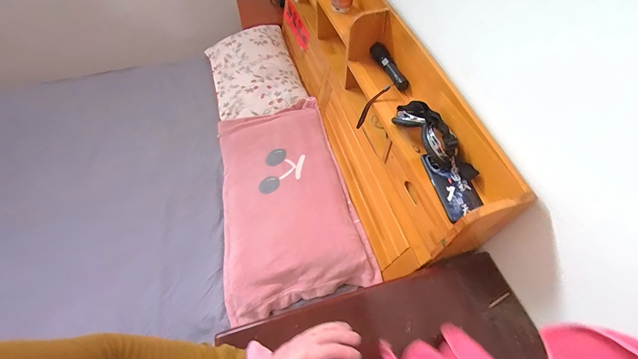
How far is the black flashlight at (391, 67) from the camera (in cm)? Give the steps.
Edge pixels: (372, 44), (406, 89)
True span: about 15.4 cm
Apparent span = sqrt((406 - 372)^2 + (89 - 44)^2) = 56 px
Focal length: about 280 px
Distance = focal length * true span / apparent span = 280 * 15.4 / 56 = 77.0 cm
